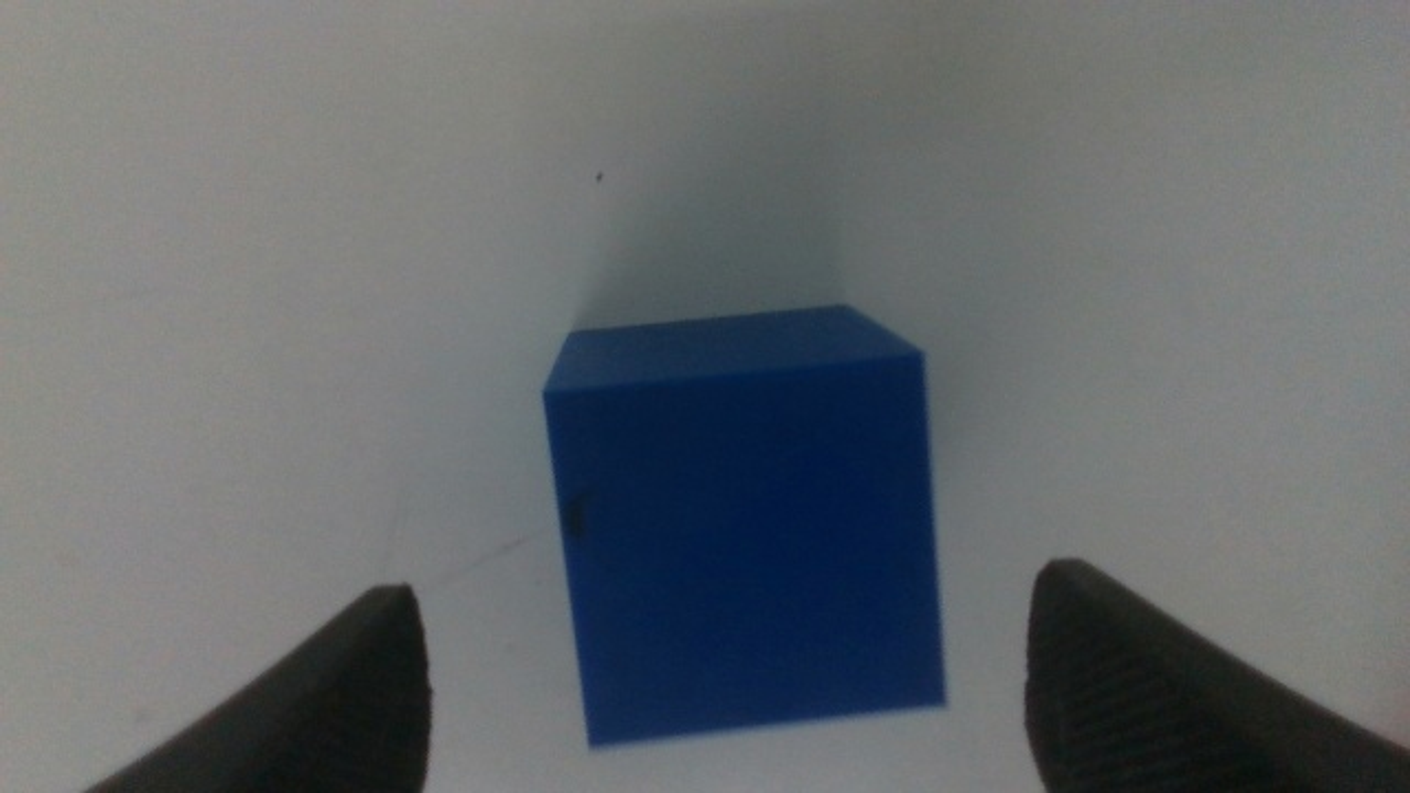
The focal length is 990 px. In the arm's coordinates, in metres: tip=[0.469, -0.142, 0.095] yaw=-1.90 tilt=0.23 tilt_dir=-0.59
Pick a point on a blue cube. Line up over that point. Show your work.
Blue cube: at (747, 518)
Where the gripper would land: (736, 596)
Error right in the image ≈ 0.003 m
Error up in the image ≈ 0.010 m
Image right, in the arm's axes = (cos(yaw), sin(yaw)) = (cos(-1.90), sin(-1.90)) = (-0.323, -0.946)
Image up, in the arm's axes = (-sin(yaw), cos(yaw)) = (0.946, -0.323)
Move = error right × image right + error up × image up = 0.003 × (-0.323, -0.946) + 0.010 × (0.946, -0.323) = (0.008, -0.006) m
Target = tip + move = (0.469, -0.142) + (0.008, -0.006) = (0.477, -0.148) m
Distance to move = √(0.008² + (-0.006)²) = 0.010 m
Lined up before moving (within 0.02 m)? 0.010 < 0.02, so yes
